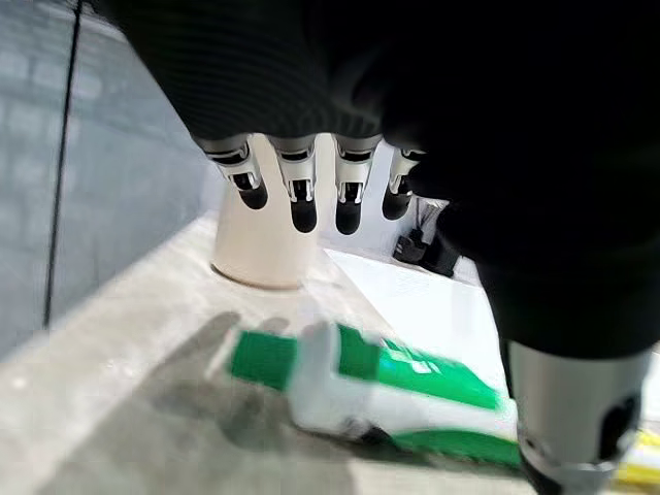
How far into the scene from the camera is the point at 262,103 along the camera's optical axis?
0.240 ft

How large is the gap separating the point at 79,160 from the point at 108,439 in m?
0.48

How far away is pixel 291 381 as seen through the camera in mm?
148

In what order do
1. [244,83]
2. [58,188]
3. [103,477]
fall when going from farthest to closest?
[58,188] > [103,477] > [244,83]

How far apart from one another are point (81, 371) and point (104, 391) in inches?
0.70

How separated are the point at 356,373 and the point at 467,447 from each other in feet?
0.22

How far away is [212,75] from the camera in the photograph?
66 mm

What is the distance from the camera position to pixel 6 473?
9.8cm

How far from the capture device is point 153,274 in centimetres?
26.3

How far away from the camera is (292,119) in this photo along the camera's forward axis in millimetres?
78

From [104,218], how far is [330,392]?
1.654ft

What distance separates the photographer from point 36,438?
0.368 ft

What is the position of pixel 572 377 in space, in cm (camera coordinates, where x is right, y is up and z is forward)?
(4.5, -2.1, 6.2)

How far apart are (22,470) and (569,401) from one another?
156 millimetres

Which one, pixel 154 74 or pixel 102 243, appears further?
pixel 102 243

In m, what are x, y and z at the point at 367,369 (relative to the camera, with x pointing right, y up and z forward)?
(0.013, -0.044, 0.139)

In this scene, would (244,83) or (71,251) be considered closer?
(244,83)

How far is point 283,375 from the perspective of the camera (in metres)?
0.15

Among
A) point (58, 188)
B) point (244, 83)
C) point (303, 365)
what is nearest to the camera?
point (244, 83)

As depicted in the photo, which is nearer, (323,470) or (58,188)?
(323,470)

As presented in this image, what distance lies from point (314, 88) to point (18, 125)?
0.57 meters

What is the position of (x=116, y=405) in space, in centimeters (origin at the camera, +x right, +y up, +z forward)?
(-9.1, -5.8, 13.5)

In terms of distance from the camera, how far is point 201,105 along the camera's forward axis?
3.03 inches
